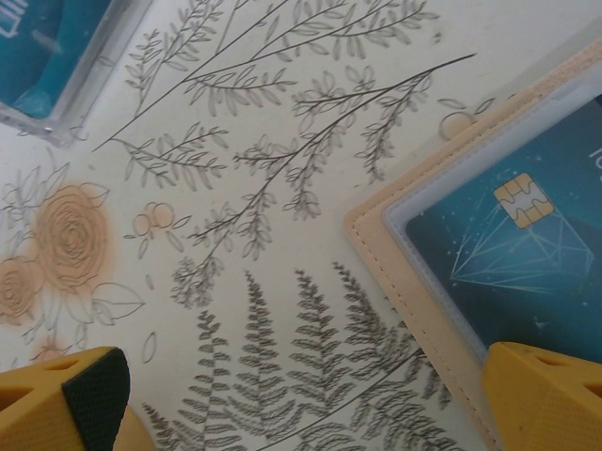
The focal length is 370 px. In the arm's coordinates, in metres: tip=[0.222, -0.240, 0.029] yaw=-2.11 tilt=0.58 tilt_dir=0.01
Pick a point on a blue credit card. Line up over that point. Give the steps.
Blue credit card: pixel (47, 35)
Spot straight below the gripper: (328, 340)
Offset right in the image ≈ -0.095 m
Offset up in the image ≈ 0.105 m
Image right, in the arm's axes = (cos(yaw), sin(yaw)) = (cos(-2.11), sin(-2.11)) = (-0.513, -0.858)
Image up, in the arm's axes = (-sin(yaw), cos(yaw)) = (0.858, -0.513)
Move = offset right · image right + offset up · image up = -0.095 · (-0.513, -0.858) + 0.105 · (0.858, -0.513) = (0.139, 0.028) m
Target = tip + move = (0.222, -0.240) + (0.139, 0.028) = (0.361, -0.212) m
Distance to move = √(0.139² + 0.028²) = 0.142 m
Already lined up (within 0.02 m)? 0.142 ≥ 0.02, so no
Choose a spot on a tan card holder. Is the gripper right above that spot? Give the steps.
Tan card holder: pixel (442, 342)
Spot straight below the gripper: (328, 340)
Offset right in the image ≈ 0.033 m
Offset up in the image ≈ 0.001 m
Image right, in the arm's axes = (cos(yaw), sin(yaw)) = (cos(-2.11), sin(-2.11)) = (-0.513, -0.858)
Image up, in the arm's axes = (-sin(yaw), cos(yaw)) = (0.858, -0.513)
Move = offset right · image right + offset up · image up = 0.033 · (-0.513, -0.858) + 0.001 · (0.858, -0.513) = (-0.016, -0.029) m
Target = tip + move = (0.222, -0.240) + (-0.016, -0.029) = (0.206, -0.269) m
Distance to move = √((-0.016)² + (-0.029)²) = 0.033 m
Lined up (within 0.02 m)? 0.033 ≥ 0.02, so no
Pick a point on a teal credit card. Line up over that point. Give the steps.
Teal credit card: pixel (511, 243)
Spot straight below the gripper: (328, 340)
Offset right in the image ≈ 0.050 m
Offset up in the image ≈ 0.029 m
Image right, in the arm's axes = (cos(yaw), sin(yaw)) = (cos(-2.11), sin(-2.11)) = (-0.513, -0.858)
Image up, in the arm's axes = (-sin(yaw), cos(yaw)) = (0.858, -0.513)
Move = offset right · image right + offset up · image up = 0.050 · (-0.513, -0.858) + 0.029 · (0.858, -0.513) = (-0.001, -0.058) m
Target = tip + move = (0.222, -0.240) + (-0.001, -0.058) = (0.221, -0.298) m
Distance to move = √((-0.001)² + (-0.058)²) = 0.058 m
Already lined up (within 0.02 m)? 0.058 ≥ 0.02, so no
